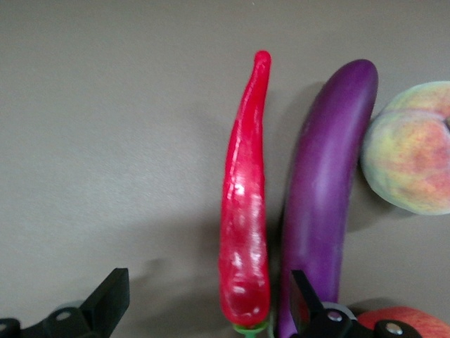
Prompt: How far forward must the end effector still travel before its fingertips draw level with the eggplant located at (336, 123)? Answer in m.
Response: 0.007 m.

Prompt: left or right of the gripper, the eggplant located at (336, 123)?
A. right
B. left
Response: A

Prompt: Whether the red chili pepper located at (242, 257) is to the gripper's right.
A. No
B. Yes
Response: B

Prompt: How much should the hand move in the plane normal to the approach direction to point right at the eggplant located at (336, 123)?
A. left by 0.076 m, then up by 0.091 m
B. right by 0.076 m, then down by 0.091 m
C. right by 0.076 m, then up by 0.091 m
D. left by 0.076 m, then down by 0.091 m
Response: C

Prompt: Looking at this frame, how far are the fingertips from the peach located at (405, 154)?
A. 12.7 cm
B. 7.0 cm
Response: A

